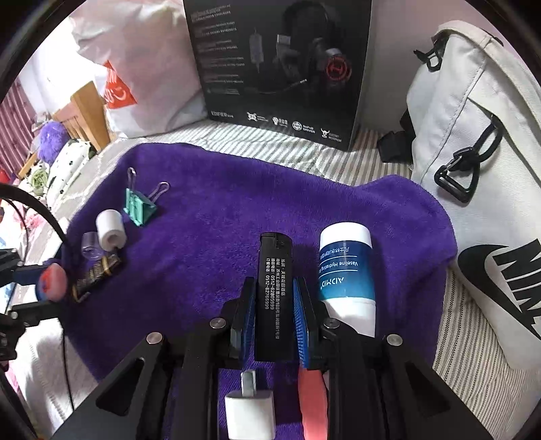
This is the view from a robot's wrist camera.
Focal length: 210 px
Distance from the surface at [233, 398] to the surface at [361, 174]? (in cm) 22.4 centimeters
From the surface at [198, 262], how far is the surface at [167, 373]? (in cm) 10.4 centimeters
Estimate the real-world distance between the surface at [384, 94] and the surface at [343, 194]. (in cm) 19.6 centimeters
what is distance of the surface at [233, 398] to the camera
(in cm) 8.2 centimeters
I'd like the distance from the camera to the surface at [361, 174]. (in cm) 20.4 centimeters
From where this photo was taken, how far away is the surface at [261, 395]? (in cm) 8.7 centimeters
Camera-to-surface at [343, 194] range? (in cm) 14.3 centimeters
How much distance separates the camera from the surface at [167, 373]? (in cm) 5.5 centimeters
